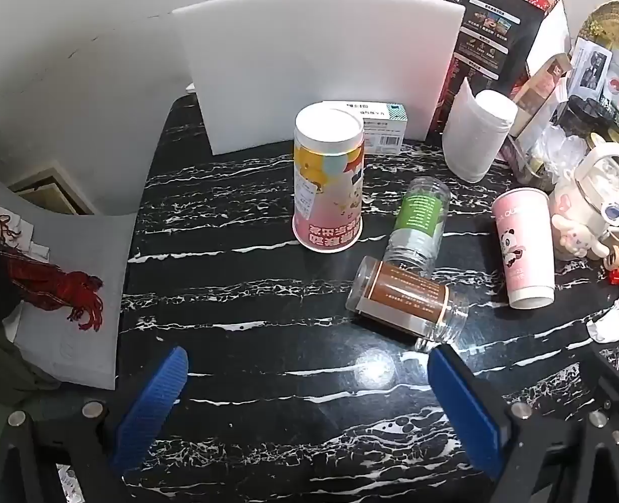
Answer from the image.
Answer this for the image: the point at <118, 277> closer to the camera than the point at <468, 187>? Answer: no
Say which is more distant from the camera: the point at <331, 275> or the point at <96, 86>. Answer: the point at <96, 86>
camera to the point at <375, 300> distance pls
(in centimeters) A rough figure will do. Answer: 29 cm
